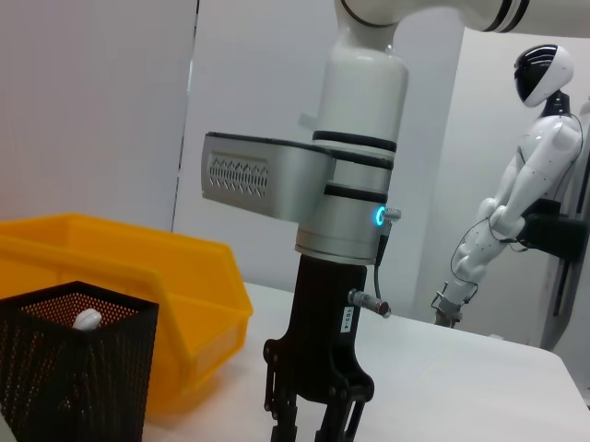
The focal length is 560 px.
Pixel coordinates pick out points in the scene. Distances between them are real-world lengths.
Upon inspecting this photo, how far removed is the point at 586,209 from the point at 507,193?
254 millimetres

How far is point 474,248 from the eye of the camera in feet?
6.317

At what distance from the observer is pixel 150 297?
0.423 meters

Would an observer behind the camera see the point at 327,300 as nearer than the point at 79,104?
Yes

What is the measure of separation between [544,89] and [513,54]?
462 mm

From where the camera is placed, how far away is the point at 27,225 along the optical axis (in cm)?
52.8

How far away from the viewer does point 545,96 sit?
189.1cm

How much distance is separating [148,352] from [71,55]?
39.1 centimetres

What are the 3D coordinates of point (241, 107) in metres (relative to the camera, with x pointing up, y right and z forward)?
(0.179, -0.072, 0.866)

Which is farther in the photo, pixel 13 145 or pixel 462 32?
pixel 462 32

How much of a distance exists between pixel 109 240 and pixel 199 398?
0.190 meters

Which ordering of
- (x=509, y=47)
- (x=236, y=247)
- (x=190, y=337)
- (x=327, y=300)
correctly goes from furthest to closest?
(x=509, y=47), (x=236, y=247), (x=190, y=337), (x=327, y=300)

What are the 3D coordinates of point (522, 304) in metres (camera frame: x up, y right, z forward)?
(-0.315, 0.902, 2.191)

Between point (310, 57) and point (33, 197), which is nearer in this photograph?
point (33, 197)

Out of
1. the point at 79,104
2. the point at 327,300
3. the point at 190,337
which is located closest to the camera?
the point at 327,300

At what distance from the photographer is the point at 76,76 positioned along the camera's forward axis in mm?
632

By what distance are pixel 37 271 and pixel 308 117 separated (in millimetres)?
499

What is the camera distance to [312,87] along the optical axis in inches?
33.20

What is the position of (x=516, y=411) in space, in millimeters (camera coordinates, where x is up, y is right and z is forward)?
(-186, 224, 558)

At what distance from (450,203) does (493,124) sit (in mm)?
367

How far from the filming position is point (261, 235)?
0.890 m

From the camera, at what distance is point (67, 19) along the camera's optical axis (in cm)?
60.4

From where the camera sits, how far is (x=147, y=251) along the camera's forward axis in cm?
56.3
